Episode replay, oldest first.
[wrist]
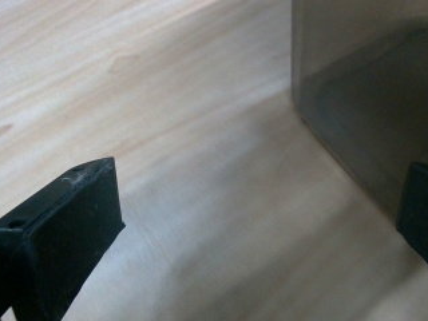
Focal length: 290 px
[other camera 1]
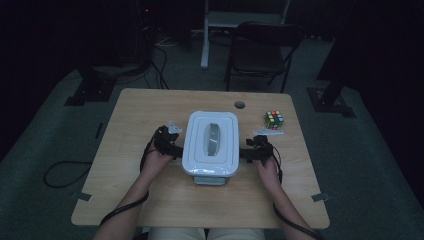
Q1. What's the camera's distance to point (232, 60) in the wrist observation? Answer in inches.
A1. 7.2

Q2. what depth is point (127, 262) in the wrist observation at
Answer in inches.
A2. 5.2

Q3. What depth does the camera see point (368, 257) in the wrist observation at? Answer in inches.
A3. 4.8

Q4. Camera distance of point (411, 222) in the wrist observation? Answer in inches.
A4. 3.1

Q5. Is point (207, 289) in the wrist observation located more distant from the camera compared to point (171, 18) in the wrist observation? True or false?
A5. false

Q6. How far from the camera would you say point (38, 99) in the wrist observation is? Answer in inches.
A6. 7.2

